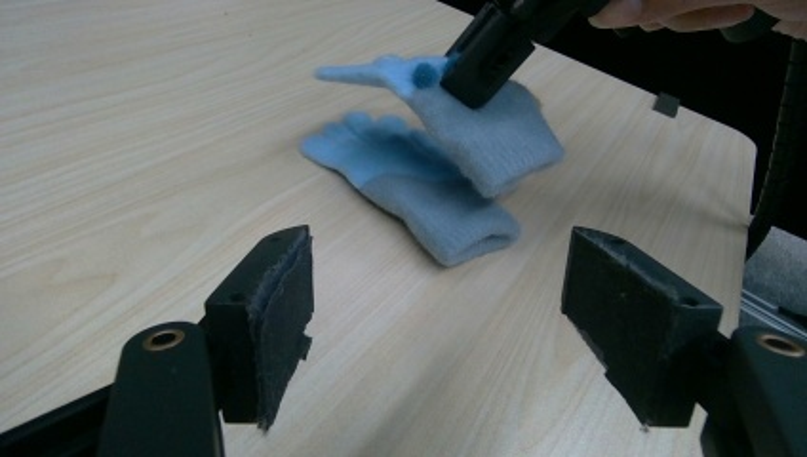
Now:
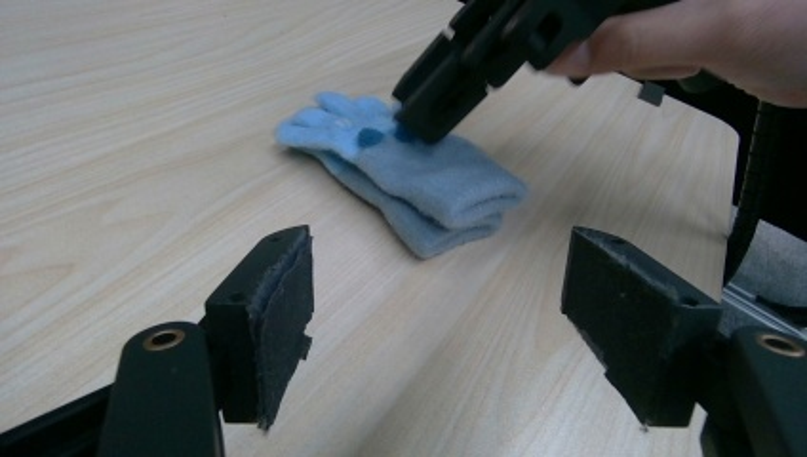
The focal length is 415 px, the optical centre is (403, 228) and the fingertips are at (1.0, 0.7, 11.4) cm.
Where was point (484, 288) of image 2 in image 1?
[504, 298]
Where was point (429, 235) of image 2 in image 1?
[452, 241]
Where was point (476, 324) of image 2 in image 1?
[497, 333]
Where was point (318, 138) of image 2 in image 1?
[343, 151]
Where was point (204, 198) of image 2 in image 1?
[236, 212]
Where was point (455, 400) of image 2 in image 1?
[478, 407]
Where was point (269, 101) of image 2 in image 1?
[294, 117]
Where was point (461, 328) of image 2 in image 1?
[482, 337]
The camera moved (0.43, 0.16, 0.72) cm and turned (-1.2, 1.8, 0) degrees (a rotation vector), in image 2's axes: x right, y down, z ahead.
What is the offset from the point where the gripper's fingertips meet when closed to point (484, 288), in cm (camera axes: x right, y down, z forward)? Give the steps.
In image 1: (504, 298)
Lens distortion: small
Without the rotation = (504, 298) rotated by (1.2, -1.8, 0) degrees = (490, 289)
Disparity in x = 490 − 484 = 6 px, too small to triangulate
Depth by eye ≈ 19.2 cm
Right of the camera = (x − centre x) × depth ÷ focal length = (484 − 403) × 19.2 ÷ 415 = 3.7 cm
Down from the camera = (y − centre y) × depth ÷ focal length = (288 − 228) × 19.2 ÷ 415 = 2.8 cm
From the fingertips = (right, down, depth) − fingertips = (3.7, 2.8, 19.2) − (1.0, 0.7, 11.4) = (2.7, 2.1, 7.8) cm
Between the fingers? no
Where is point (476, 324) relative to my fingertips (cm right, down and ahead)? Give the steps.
In image 1: (497, 333)
Lens distortion: small
Without the rotation = (497, 333) rotated by (1.2, -1.8, 0) degrees = (483, 323)
Disparity in x = 483 − 476 = 7 px, too small to triangulate
Depth by eye ≈ 17.8 cm
Right of the camera = (x − centre x) × depth ÷ focal length = (476 − 403) × 17.8 ÷ 415 = 3.1 cm
Down from the camera = (y − centre y) × depth ÷ focal length = (324 − 228) × 17.8 ÷ 415 = 4.1 cm
From the fingertips = (right, down, depth) − fingertips = (3.1, 4.1, 17.8) − (1.0, 0.7, 11.4) = (2.1, 3.4, 6.4) cm
Between the fingers? no
